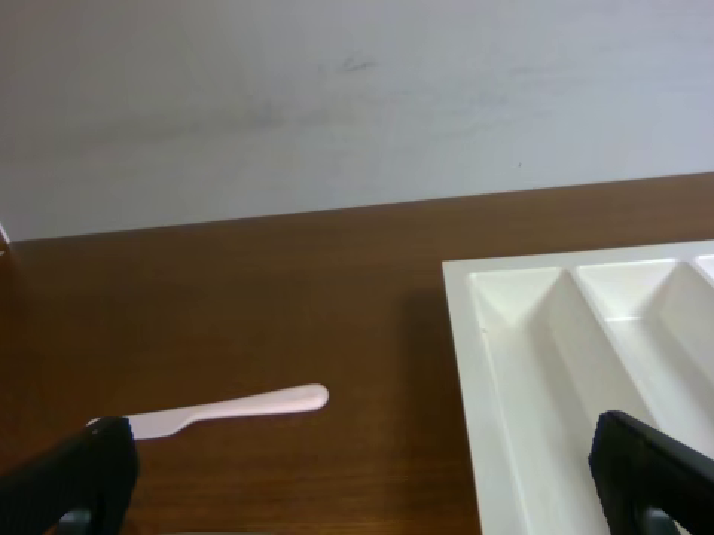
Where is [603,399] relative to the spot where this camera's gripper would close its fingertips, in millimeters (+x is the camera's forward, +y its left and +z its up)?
(181, -142, -43)

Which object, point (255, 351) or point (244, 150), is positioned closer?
point (255, 351)

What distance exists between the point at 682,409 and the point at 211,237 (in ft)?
1.624

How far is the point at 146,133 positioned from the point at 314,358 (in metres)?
0.376

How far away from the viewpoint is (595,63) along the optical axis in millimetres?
519

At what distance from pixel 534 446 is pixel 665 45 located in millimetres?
472

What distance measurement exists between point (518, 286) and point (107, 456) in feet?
1.038

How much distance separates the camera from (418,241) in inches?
20.06

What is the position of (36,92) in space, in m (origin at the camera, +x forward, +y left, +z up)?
(0.561, 0.370, 0.202)

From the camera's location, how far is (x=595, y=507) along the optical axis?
242 millimetres

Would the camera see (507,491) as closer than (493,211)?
Yes

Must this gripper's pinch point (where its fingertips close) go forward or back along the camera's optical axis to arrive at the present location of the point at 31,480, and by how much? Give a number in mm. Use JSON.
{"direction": "back", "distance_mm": 27}

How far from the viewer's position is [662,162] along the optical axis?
0.568m

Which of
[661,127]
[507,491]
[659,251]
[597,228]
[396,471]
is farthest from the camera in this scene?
[661,127]

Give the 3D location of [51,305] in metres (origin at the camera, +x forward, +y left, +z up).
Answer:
(0.494, 0.310, -0.039)

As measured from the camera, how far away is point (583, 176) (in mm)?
581

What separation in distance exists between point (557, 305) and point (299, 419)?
0.201 m

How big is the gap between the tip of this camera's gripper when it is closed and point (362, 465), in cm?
20.4

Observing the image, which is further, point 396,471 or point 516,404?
point 516,404

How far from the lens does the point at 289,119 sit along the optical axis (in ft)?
1.841

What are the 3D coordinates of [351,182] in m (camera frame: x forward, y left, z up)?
(0.595, 0.006, 0.105)

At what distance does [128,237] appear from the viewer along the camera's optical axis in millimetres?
621

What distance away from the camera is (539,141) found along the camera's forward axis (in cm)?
56.4

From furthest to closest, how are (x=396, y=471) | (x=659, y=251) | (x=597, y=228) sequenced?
(x=597, y=228) → (x=659, y=251) → (x=396, y=471)

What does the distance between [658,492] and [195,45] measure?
57.7 centimetres

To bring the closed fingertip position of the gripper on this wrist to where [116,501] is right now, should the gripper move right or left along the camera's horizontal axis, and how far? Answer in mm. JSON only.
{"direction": "left", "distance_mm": 46}

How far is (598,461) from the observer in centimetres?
9.3
